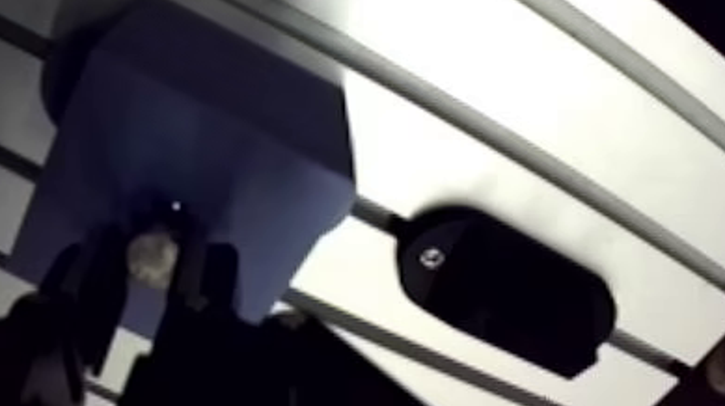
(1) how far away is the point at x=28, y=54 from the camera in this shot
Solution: 9.1 inches
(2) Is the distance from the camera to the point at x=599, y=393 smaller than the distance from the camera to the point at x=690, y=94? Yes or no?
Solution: no
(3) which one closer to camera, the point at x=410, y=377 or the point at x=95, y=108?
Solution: the point at x=95, y=108
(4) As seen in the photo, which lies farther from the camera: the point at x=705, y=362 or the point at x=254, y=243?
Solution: the point at x=705, y=362
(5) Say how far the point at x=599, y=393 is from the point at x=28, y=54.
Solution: 11.4 inches
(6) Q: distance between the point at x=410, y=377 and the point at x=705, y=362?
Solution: 64.9 inches
